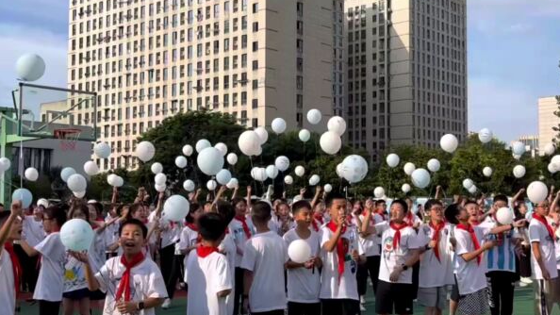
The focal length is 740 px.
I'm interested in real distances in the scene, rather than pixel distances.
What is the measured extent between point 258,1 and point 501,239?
67873 mm

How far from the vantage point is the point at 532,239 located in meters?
7.92

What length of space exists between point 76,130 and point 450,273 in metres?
17.8

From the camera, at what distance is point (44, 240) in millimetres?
6562

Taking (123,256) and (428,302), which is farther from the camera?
(428,302)

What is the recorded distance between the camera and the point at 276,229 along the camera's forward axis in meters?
10.1

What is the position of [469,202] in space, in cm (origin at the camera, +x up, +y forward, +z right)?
(-49, 807, 207)

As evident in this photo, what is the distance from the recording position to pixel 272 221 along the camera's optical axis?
10131 millimetres

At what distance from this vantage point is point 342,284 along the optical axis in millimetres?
6623

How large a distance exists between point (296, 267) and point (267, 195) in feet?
19.6

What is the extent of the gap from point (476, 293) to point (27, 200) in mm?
5514

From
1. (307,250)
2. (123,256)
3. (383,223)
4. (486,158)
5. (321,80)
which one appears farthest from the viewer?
(321,80)

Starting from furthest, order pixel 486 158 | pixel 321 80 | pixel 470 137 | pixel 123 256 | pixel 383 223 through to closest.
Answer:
pixel 321 80, pixel 470 137, pixel 486 158, pixel 383 223, pixel 123 256

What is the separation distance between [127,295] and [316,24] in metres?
75.9

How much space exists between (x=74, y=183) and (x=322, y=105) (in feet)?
228

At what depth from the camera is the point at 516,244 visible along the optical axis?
30.5 feet

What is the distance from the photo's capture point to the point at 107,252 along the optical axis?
32.8 ft

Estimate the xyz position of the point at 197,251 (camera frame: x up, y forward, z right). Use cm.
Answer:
(-66, 524, -58)

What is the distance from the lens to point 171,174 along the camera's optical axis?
1942 inches

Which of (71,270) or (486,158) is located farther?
(486,158)

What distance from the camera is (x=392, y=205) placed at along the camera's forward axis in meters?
7.52

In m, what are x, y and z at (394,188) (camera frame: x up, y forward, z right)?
(-2.17, 52.35, 8.10)
